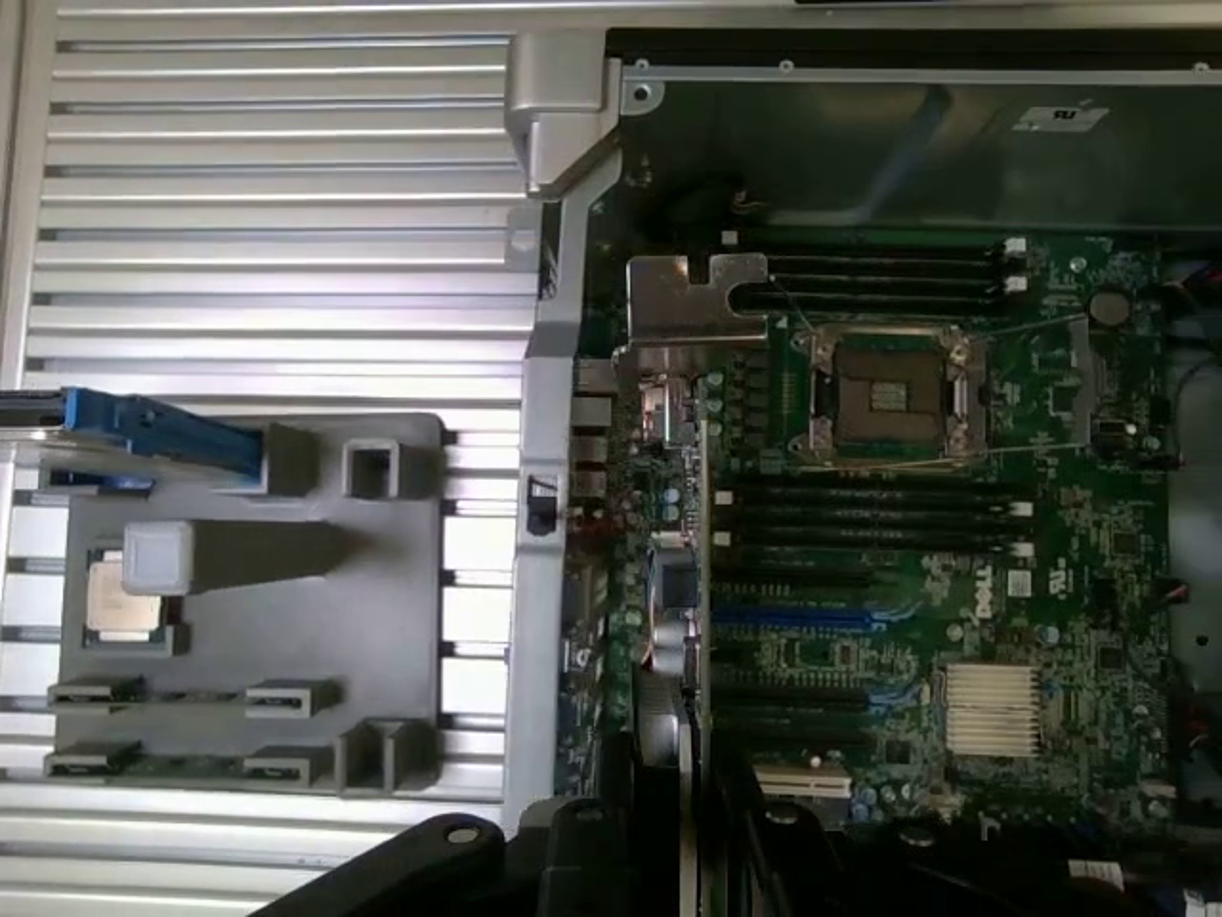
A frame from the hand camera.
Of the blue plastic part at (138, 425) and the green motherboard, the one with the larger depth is the green motherboard.
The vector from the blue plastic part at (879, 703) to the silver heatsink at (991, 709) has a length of 5 cm.
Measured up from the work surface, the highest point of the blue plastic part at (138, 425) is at 16 cm.
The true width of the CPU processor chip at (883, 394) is 8 cm.
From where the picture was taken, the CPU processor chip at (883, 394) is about 39 cm away.
